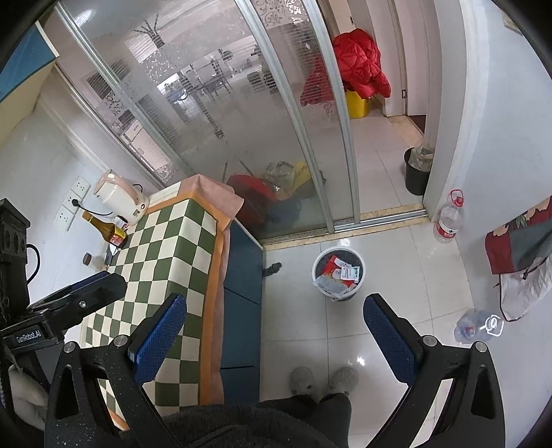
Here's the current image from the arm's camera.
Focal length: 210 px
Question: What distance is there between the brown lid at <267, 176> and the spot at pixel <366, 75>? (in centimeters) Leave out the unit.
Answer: Not in this picture.

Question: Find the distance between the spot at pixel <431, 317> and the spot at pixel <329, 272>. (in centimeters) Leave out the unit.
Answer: 65.7

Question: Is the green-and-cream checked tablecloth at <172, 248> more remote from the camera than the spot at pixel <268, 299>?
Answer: No.

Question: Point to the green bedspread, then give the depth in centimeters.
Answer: Green bedspread not found.

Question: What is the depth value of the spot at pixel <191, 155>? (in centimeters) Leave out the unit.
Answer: 84.6

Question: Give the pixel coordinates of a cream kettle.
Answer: <118, 196>

